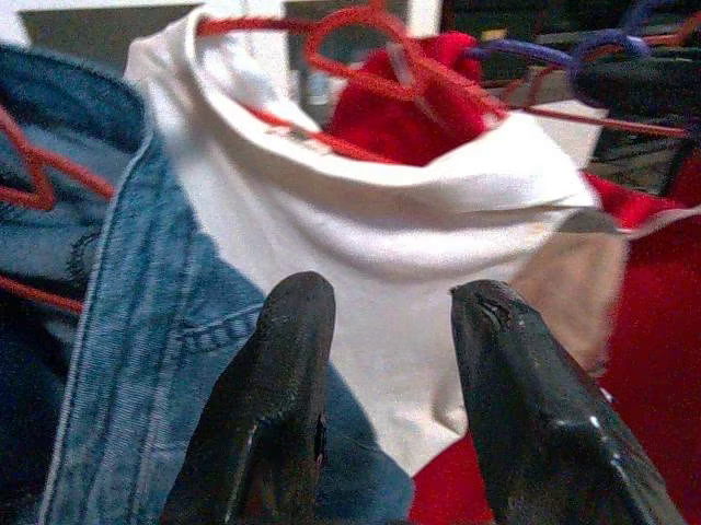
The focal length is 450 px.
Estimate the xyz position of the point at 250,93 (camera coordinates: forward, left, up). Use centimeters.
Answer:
(27.8, 6.5, 10.5)

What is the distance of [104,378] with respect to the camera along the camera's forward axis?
0.142 meters

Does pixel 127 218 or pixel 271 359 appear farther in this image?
pixel 127 218

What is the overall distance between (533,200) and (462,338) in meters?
0.182

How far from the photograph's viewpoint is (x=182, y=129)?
28.1cm

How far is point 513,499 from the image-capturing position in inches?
2.60

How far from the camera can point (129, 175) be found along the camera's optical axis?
0.153 meters

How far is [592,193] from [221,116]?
0.217m

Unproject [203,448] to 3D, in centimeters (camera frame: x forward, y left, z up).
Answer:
(6.0, 2.0, -2.5)

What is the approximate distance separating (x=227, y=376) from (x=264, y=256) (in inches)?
8.74

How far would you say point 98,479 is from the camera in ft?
0.463

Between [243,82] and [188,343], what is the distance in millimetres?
184

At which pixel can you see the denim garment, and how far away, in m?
[144,329], 0.149 m

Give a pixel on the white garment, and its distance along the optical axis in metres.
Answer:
[383,230], 0.266 metres

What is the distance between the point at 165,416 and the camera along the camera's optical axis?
0.151 meters

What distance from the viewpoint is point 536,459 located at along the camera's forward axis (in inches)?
2.40

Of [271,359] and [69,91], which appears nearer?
[271,359]

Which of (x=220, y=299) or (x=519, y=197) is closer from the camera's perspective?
(x=220, y=299)

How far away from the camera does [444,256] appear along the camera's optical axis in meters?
0.271
